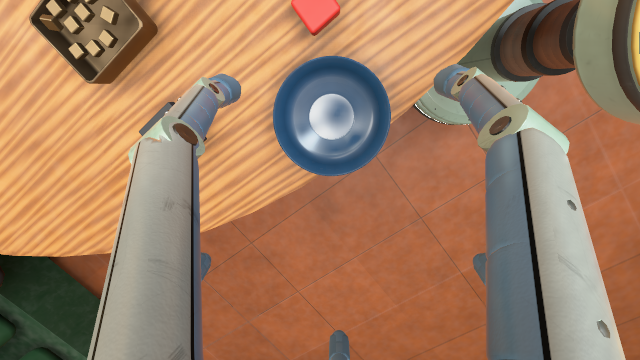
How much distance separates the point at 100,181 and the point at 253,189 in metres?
0.284

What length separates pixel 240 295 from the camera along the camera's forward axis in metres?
1.554

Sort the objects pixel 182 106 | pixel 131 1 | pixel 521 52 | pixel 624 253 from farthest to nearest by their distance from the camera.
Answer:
pixel 624 253
pixel 521 52
pixel 131 1
pixel 182 106

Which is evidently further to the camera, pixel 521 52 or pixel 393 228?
pixel 393 228

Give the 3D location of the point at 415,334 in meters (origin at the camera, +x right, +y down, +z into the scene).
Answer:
(0.568, 0.919, 1.570)

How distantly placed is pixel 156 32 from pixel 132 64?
0.068m

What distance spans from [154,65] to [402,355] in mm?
1917

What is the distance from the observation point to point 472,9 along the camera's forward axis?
36.0 cm

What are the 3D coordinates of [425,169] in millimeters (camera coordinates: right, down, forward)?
(493, -49, 1234)

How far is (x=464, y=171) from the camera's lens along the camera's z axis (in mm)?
1226

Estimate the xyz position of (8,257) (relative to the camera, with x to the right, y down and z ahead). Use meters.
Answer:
(-1.599, 0.398, 1.355)

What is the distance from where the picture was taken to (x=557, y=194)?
4.8 cm

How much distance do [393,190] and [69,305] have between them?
1.842m

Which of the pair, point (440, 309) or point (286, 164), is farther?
point (440, 309)

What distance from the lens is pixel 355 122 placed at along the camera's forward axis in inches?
16.20

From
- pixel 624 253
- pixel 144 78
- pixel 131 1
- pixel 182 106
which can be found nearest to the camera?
pixel 182 106

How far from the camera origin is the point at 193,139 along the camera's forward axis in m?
0.073

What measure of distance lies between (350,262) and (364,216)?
0.286 meters

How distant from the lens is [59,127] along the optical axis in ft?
1.488

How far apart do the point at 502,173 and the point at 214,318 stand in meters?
1.917

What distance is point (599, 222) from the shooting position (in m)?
1.267

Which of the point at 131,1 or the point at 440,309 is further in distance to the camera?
the point at 440,309

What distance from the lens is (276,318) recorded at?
159.6cm
